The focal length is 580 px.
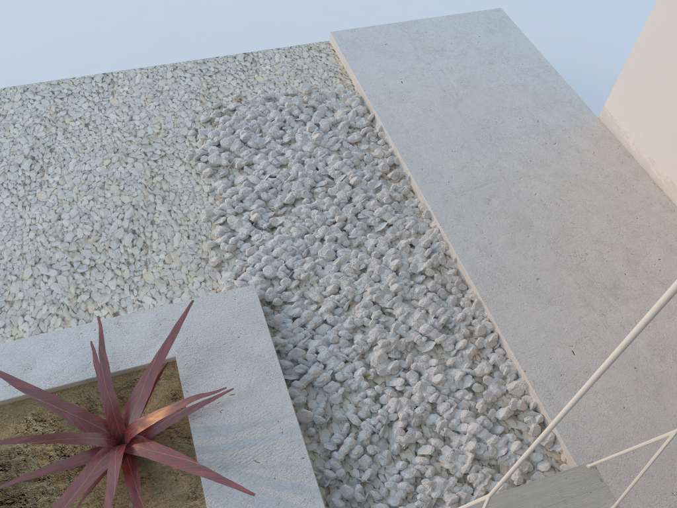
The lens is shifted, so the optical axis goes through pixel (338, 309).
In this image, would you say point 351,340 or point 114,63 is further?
point 114,63

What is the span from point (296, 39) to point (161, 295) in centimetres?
295

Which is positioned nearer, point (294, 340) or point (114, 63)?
point (294, 340)

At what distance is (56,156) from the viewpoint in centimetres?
267

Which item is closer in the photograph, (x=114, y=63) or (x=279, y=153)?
(x=279, y=153)

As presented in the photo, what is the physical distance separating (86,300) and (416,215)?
1.40 metres

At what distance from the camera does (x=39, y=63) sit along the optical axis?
408 centimetres

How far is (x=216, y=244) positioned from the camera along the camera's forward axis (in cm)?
241

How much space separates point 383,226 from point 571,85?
265 centimetres

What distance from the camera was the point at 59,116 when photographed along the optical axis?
282cm

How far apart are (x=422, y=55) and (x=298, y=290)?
1.68 m

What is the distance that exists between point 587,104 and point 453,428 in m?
3.16

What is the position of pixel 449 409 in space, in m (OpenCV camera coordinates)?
(0.39, 0.35, 2.03)

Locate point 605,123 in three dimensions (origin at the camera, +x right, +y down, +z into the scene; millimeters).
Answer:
(1328, -925, 2906)

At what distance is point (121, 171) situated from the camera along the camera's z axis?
263cm

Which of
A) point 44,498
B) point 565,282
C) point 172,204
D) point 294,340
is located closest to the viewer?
point 44,498

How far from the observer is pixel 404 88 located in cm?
300

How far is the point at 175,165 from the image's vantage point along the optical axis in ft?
8.77

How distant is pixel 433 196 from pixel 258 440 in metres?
1.34

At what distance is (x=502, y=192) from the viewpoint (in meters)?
2.61

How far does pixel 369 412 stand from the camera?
2019 millimetres

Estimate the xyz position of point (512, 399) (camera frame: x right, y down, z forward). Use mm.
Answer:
(611, 317, 2056)

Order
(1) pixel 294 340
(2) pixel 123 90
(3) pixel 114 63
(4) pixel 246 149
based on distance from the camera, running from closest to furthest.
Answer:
(1) pixel 294 340 < (4) pixel 246 149 < (2) pixel 123 90 < (3) pixel 114 63
